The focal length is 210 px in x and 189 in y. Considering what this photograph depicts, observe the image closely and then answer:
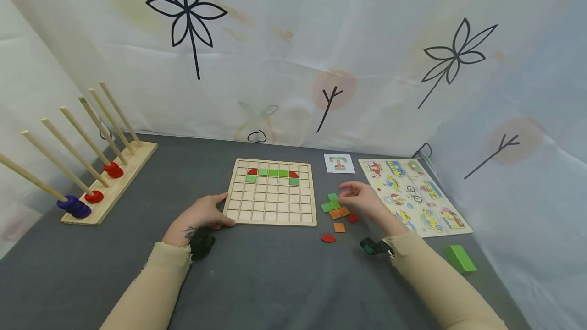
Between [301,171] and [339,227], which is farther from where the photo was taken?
[301,171]

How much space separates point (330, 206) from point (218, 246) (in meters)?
0.282

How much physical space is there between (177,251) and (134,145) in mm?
406

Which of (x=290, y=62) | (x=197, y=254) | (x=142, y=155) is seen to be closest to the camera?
(x=197, y=254)

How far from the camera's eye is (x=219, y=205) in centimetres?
51.7

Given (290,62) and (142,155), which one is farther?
(142,155)

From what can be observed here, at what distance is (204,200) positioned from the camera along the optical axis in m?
0.449

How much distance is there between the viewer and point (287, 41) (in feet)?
1.559

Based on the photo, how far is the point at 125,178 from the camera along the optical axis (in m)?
0.534

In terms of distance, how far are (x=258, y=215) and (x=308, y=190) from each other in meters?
0.153

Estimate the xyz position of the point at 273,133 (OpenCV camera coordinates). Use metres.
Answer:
(-0.068, -0.111, 0.692)

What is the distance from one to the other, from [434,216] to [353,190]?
0.259 metres

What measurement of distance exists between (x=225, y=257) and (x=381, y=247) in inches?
12.31

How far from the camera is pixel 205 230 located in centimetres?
45.6

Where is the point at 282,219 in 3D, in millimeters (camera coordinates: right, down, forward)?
(-30, 147, 513)

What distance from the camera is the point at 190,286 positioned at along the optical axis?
1.274ft

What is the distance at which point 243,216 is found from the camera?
0.508 metres

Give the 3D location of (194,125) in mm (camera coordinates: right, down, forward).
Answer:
(-305, -130, 650)

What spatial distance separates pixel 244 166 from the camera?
62.0 centimetres

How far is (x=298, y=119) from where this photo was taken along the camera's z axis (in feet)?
2.061

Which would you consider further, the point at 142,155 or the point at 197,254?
the point at 142,155

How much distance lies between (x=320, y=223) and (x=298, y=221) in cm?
5.4

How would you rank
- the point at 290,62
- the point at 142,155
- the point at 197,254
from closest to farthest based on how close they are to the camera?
1. the point at 197,254
2. the point at 290,62
3. the point at 142,155
